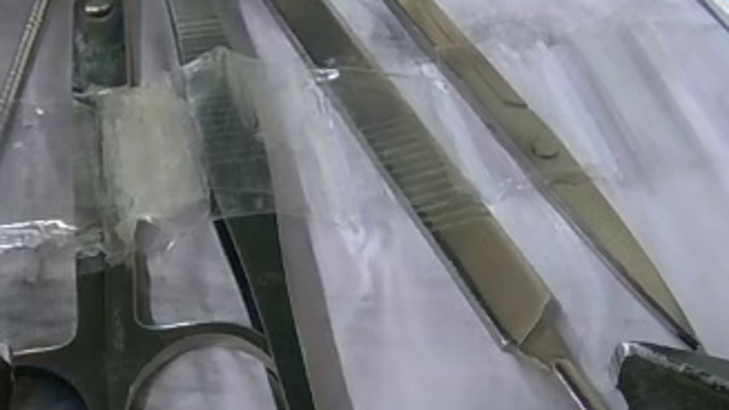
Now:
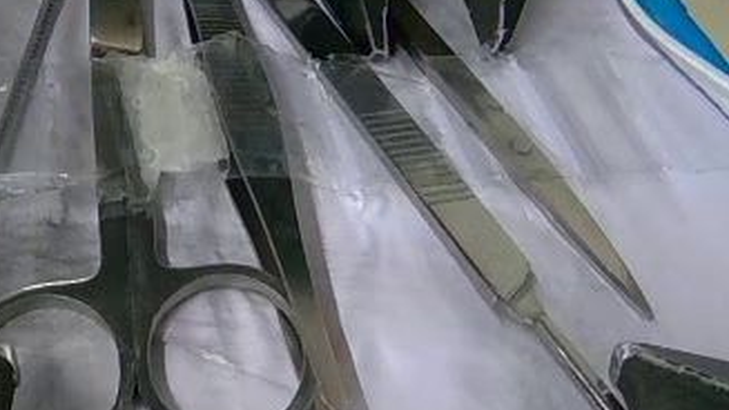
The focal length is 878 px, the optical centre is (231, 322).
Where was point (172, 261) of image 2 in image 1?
[154, 319]
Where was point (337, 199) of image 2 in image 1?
[337, 233]
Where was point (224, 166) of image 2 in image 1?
[204, 206]
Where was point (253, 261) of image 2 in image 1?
[241, 314]
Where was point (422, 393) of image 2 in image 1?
out of view
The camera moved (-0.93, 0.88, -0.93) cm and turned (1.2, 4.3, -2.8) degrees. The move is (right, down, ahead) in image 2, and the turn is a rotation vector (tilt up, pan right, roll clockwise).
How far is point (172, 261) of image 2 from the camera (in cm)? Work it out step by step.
Same point in image 1: (154, 319)
Lens distortion: small
With the camera's turn undone = (154, 319) rotated by (-1.2, -4.3, 2.8) degrees = (87, 332)
Shift in x = 87 - 172 = -85 px
Pixels from centre = 87 - 231 = -144 px
Depth = (focal length * move right - pixels from centre * move ahead) / shift = (878 * (-0.93) - (-144) * (-0.93)) / (-85) = (-816.54 - 133.92) / (-85) = -950.46 / (-85) = 11.2 cm
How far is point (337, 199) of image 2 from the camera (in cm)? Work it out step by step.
Same point in image 1: (337, 233)
Lens distortion: small
With the camera's turn undone = (337, 233) rotated by (-1.2, -4.3, 2.8) degrees = (274, 256)
Shift in x = 274 - 337 = -63 px
Pixels from centre = 274 - 231 = 43 px
Depth = (focal length * move right - pixels from centre * move ahead) / shift = (878 * (-0.93) - 43 * (-0.93)) / (-63) = (-816.54 - (-39.99)) / (-63) = -776.55 / (-63) = 12.3 cm
